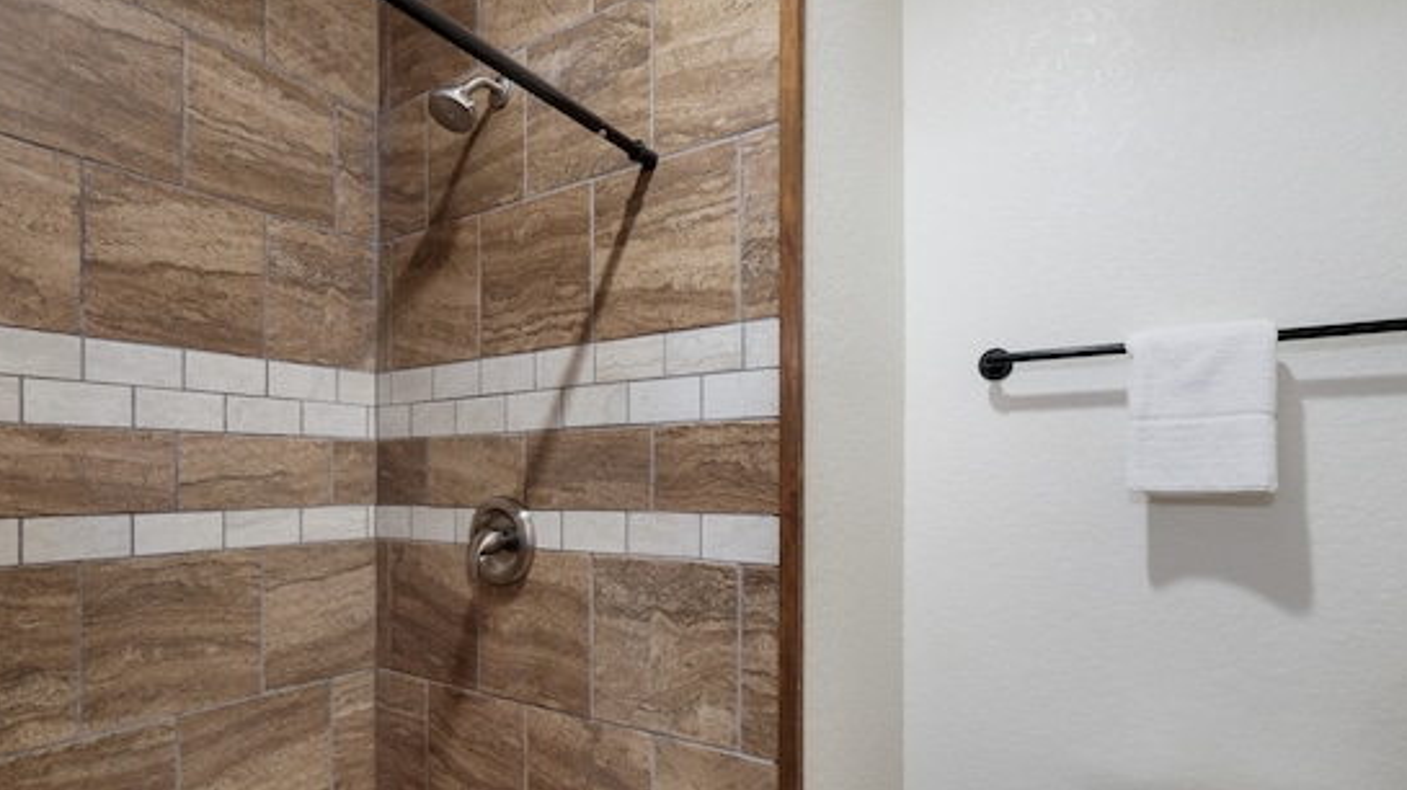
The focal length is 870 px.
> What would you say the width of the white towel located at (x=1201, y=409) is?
20.4 centimeters
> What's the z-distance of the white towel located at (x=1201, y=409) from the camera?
118.4 centimeters
